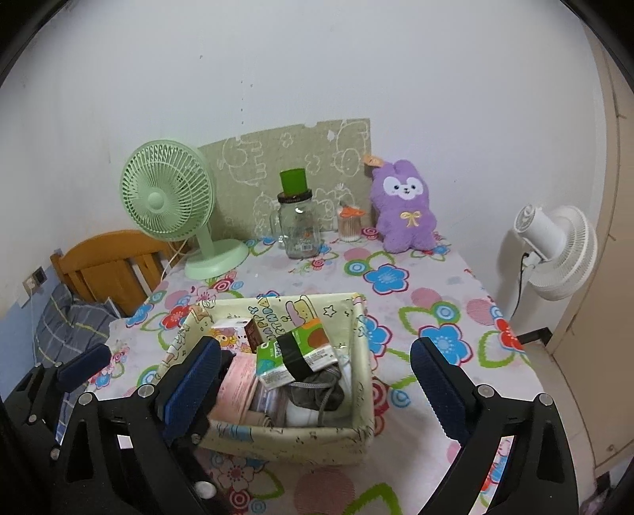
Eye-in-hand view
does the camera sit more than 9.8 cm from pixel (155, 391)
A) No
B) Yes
A

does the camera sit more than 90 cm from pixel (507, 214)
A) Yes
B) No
B

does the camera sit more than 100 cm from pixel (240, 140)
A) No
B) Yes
A

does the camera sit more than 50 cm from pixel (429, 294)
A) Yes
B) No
B

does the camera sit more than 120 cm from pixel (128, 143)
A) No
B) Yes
A

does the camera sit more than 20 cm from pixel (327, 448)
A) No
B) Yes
A

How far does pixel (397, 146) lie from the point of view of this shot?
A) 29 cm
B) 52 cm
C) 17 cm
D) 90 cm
B

